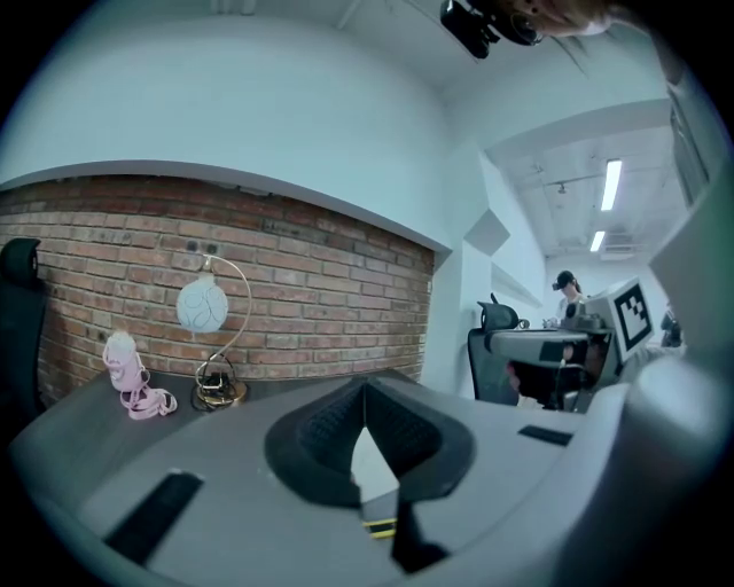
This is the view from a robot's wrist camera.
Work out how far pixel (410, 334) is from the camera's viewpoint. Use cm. around 91.3 centimetres
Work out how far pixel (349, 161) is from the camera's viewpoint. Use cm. around 55.6 centimetres
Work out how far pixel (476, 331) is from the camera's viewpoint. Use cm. around 76.0 centimetres
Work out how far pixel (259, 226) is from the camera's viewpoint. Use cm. around 53.2 centimetres
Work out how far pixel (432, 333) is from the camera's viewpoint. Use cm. around 95.5 centimetres
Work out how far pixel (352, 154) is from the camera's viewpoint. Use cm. around 56.3 centimetres
